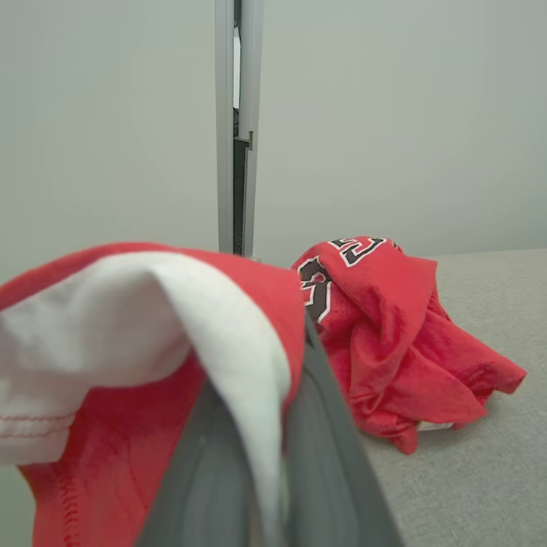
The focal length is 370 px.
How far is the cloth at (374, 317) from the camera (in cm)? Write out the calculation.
Actual size ≈ 16.5 cm
Opposite edges: (315, 245), (463, 424)
Apparent size = √((463 - 315)² + (424 - 245)²) = 232 px
Depth = focal length × actual size / apparent size = 370 × 16.5 / 232 = 26.3 cm
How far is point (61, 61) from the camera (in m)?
0.55
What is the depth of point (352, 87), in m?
0.69
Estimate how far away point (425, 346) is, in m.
0.25
